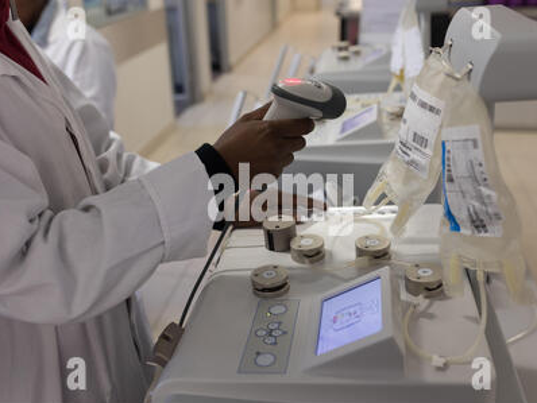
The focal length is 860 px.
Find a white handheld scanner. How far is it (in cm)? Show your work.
Position in the image: (305, 100)
Edge pixels: (273, 100), (344, 100)
Span in pixels = 344 - 273 = 71 px
True span ≈ 8.3 cm
Depth = focal length × true span / span in pixels = 860 × 8.3 / 71 = 100.5 cm
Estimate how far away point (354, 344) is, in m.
0.882
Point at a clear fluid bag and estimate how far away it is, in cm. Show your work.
Position in the image: (475, 200)
Edge pixels: (462, 81), (516, 299)
Span in pixels = √((516 - 462)² + (299 - 81)²) = 225 px
True span ≈ 23.8 cm
Depth = focal length × true span / span in pixels = 860 × 23.8 / 225 = 91.0 cm
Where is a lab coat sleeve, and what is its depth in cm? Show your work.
Position in the image: (96, 117)
Edge pixels: (73, 45), (126, 181)
Span in pixels = √((126 - 73)² + (181 - 45)²) = 146 px
True span ≈ 22.5 cm
Depth = focal length × true span / span in pixels = 860 × 22.5 / 146 = 132.5 cm
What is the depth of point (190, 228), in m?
0.946
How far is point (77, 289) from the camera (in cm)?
90.3
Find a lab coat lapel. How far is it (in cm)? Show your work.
Position in the image: (57, 101)
Edge pixels: (10, 19), (104, 190)
Span in pixels = √((104 - 10)² + (190 - 19)²) = 195 px
True span ≈ 25.3 cm
Depth = focal length × true span / span in pixels = 860 × 25.3 / 195 = 111.6 cm
